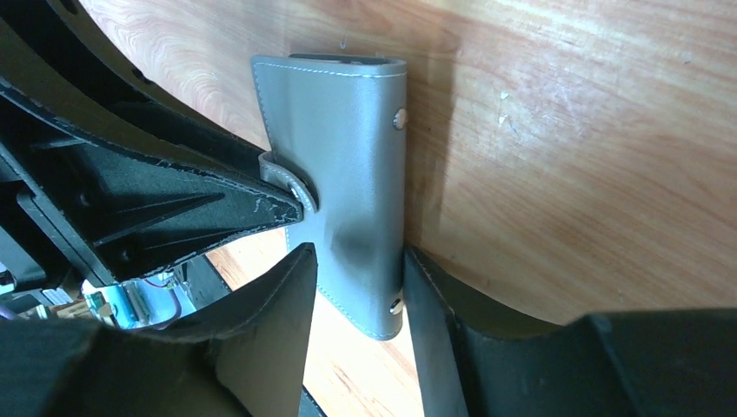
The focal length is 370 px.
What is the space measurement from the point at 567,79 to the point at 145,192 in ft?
0.484

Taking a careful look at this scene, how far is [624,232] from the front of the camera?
0.091 meters

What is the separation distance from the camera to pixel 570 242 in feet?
0.335

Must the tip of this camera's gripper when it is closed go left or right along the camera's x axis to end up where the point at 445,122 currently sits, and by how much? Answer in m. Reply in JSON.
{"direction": "right", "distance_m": 0.032}

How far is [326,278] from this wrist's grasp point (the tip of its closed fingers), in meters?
0.031

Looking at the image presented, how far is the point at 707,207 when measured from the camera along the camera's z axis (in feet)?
0.257

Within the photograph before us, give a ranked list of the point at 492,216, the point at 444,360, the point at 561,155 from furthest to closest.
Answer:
the point at 492,216 > the point at 561,155 > the point at 444,360

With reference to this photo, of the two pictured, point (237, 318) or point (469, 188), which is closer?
point (237, 318)

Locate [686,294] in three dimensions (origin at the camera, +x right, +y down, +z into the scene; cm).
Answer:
(7.5, 2.0, 8.6)

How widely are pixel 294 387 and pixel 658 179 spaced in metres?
0.097

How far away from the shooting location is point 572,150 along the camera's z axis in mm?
95

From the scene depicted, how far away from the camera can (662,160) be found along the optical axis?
81 millimetres

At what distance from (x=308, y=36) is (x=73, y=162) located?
0.330ft

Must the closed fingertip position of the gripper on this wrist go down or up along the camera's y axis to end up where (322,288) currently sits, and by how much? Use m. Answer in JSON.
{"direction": "down", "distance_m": 0.022}

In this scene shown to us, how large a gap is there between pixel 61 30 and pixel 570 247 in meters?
0.179

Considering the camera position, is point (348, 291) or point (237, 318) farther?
point (348, 291)

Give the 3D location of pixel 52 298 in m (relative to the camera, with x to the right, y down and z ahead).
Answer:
(-0.113, 0.033, 0.134)

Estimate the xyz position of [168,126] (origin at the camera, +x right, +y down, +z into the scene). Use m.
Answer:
(-0.080, -0.033, 0.151)

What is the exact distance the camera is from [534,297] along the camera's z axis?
11.6 centimetres

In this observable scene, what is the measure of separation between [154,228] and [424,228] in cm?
11.2

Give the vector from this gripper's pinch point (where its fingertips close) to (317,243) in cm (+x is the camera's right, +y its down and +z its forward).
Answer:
(-1.5, -0.1, 1.9)

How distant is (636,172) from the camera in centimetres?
8.6

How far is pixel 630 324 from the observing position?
33 millimetres

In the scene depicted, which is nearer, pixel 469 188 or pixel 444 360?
pixel 444 360

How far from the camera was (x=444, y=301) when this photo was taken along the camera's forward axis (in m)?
0.085

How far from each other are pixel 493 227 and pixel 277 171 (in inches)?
3.49

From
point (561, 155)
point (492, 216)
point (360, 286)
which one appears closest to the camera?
point (561, 155)
